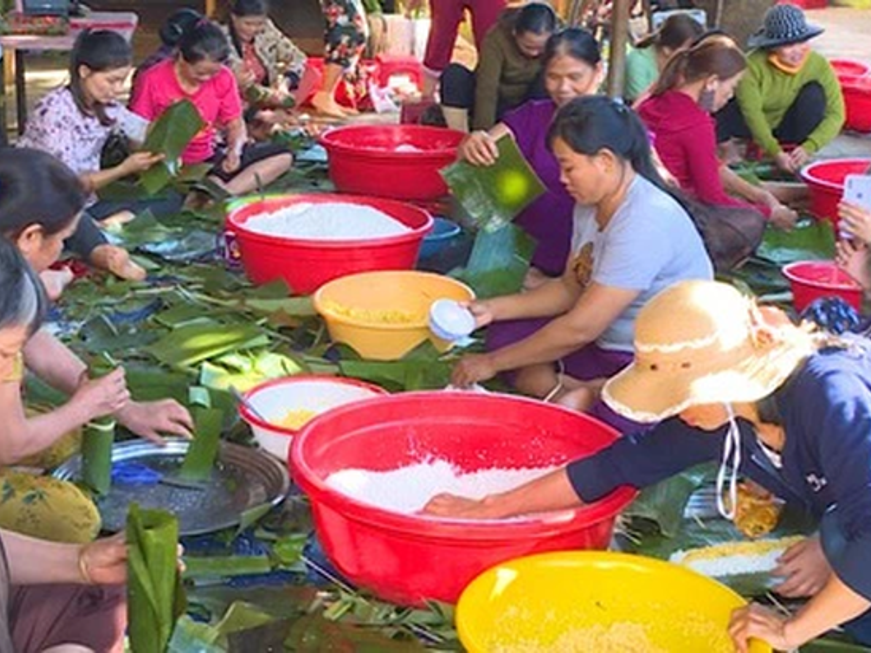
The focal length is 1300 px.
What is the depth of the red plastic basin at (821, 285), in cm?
405.5
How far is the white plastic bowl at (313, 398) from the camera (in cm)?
309.0
